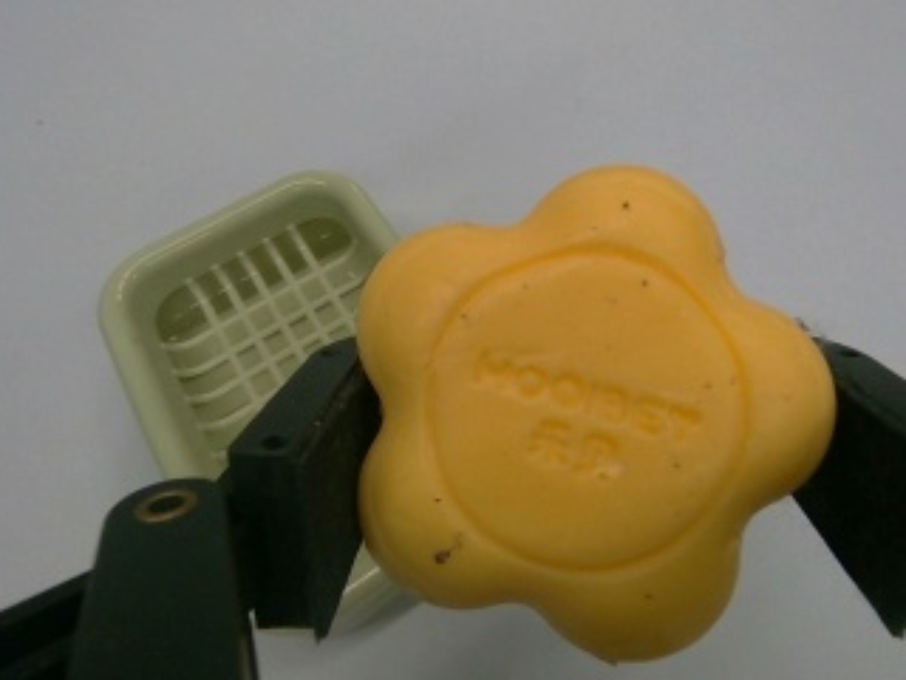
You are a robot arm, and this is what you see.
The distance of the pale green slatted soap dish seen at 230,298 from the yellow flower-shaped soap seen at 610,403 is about 16 cm.
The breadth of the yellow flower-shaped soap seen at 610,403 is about 5 cm.
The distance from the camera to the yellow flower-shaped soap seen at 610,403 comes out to 7 cm.
